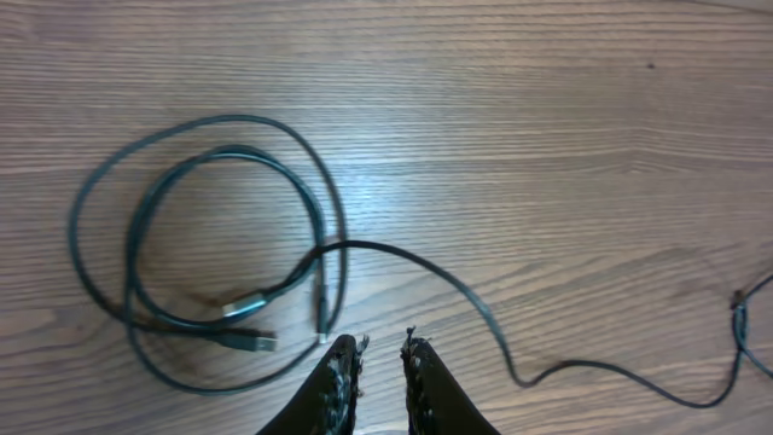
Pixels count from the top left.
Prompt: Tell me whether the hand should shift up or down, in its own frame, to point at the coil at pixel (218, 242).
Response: down

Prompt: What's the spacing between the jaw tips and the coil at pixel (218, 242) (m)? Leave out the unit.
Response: 0.225

